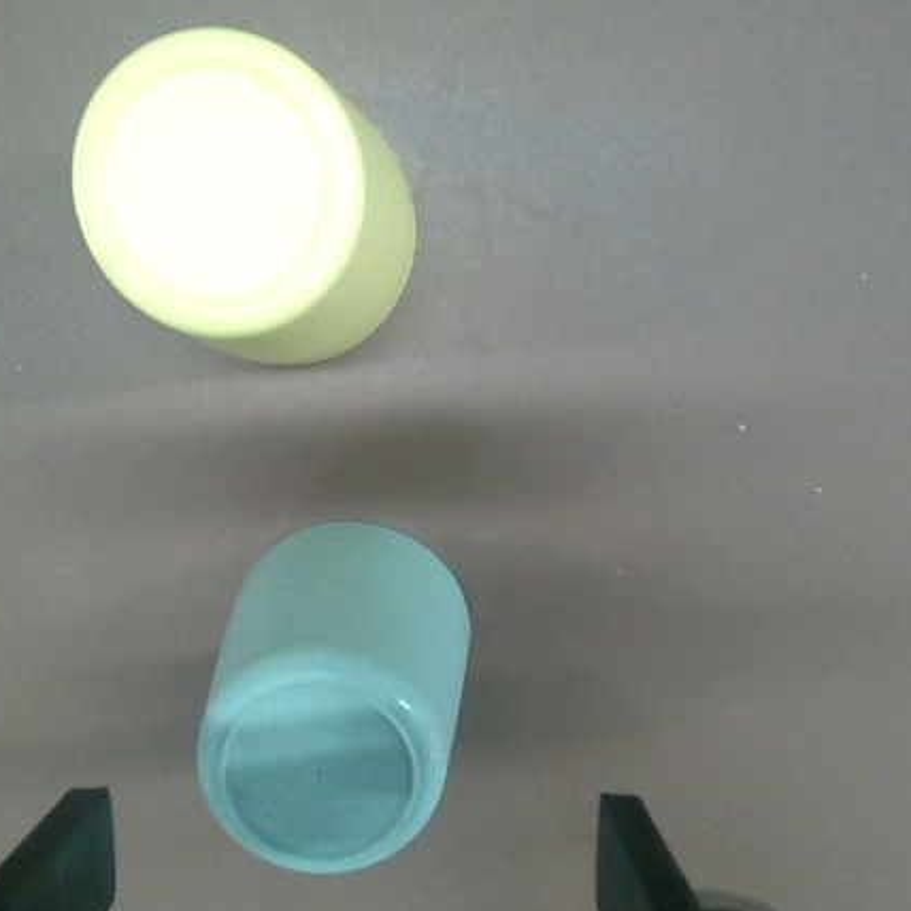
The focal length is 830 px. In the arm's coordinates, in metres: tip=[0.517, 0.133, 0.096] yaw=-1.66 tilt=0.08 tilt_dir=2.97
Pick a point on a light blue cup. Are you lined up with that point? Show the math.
Light blue cup: pixel (339, 675)
Where the gripper would land: (369, 767)
Gap right in the picture ≈ -0.005 m
Gap up in the picture ≈ 0.023 m
Picture right, in the arm's axes = (cos(yaw), sin(yaw)) = (cos(-1.66), sin(-1.66)) = (-0.089, -0.996)
Picture up, in the arm's axes = (-sin(yaw), cos(yaw)) = (0.996, -0.089)
Move = gap right * picture right + gap up * picture up = -0.005 * (-0.089, -0.996) + 0.023 * (0.996, -0.089) = (0.023, 0.003) m
New position = tip + move = (0.517, 0.133) + (0.023, 0.003) = (0.540, 0.136) m
Distance to move = sqrt(0.023^2 + 0.003^2) = 0.023 m
Lined up (within 0.02 m)? 0.023 >= 0.02, so no
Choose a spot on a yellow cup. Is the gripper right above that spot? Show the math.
Yellow cup: pixel (245, 207)
Where the gripper would land: (369, 767)
Gap right in the picture ≈ -0.020 m
Gap up in the picture ≈ 0.118 m
Picture right, in the arm's axes = (cos(yaw), sin(yaw)) = (cos(-1.66), sin(-1.66)) = (-0.089, -0.996)
Picture up, in the arm's axes = (-sin(yaw), cos(yaw)) = (0.996, -0.089)
Move = gap right * picture right + gap up * picture up = -0.020 * (-0.089, -0.996) + 0.118 * (0.996, -0.089) = (0.119, 0.009) m
New position = tip + move = (0.517, 0.133) + (0.119, 0.009) = (0.636, 0.142) m
Distance to move = sqrt(0.119^2 + 0.009^2) = 0.119 m
Lined up (within 0.02 m)? 0.119 >= 0.02, so no
